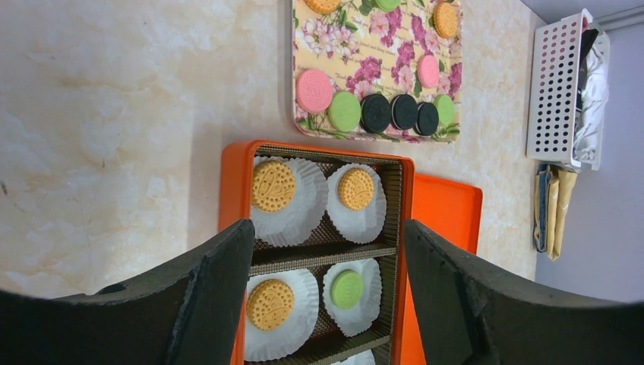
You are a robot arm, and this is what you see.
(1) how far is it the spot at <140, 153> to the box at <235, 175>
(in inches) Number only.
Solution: 3.0
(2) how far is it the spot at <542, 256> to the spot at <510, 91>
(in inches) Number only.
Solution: 16.2
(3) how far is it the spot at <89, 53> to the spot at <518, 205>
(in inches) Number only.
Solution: 29.1
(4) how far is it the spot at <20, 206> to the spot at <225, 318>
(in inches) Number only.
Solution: 8.0
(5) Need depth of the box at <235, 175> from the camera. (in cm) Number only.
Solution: 26.7
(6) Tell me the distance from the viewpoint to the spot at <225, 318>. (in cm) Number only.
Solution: 10.8
